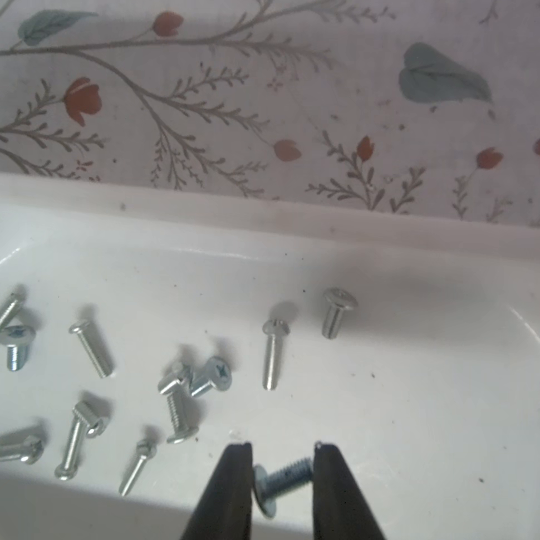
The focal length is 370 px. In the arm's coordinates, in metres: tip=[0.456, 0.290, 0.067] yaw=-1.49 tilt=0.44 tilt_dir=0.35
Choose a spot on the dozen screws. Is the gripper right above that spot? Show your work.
Dozen screws: pixel (91, 348)
Spot straight below the gripper: (297, 395)
Offset right in the picture ≈ -0.080 m
Offset up in the picture ≈ 0.014 m
Picture right, in the arm's axes = (cos(yaw), sin(yaw)) = (cos(-1.49), sin(-1.49)) = (0.081, -0.997)
Picture up, in the arm's axes = (-sin(yaw), cos(yaw)) = (0.997, 0.081)
Move = offset right · picture right + offset up · picture up = -0.080 · (0.081, -0.997) + 0.014 · (0.997, 0.081) = (0.007, 0.081) m
Target = tip + move = (0.456, 0.290) + (0.007, 0.081) = (0.463, 0.371) m
Length of the move = √(0.007² + 0.081²) = 0.081 m
Lined up (within 0.02 m)? 0.081 ≥ 0.02, so no
